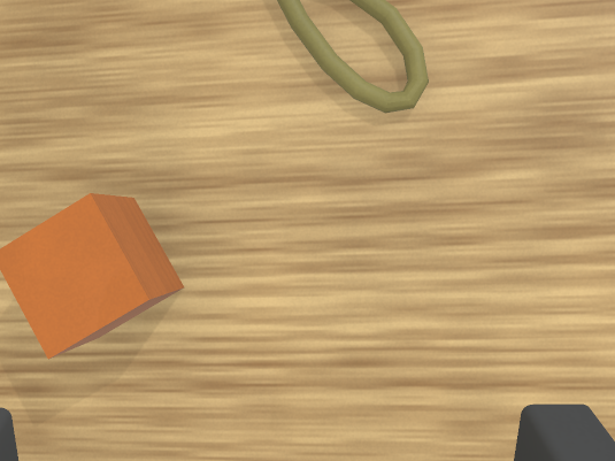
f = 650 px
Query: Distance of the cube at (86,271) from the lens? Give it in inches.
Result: 6.3 inches
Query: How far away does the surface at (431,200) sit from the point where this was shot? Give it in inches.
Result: 7.1 inches
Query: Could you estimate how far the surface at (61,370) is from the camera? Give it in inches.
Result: 7.6 inches
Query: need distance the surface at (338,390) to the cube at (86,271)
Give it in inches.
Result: 3.0 inches
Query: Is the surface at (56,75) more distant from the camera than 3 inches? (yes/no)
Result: Yes
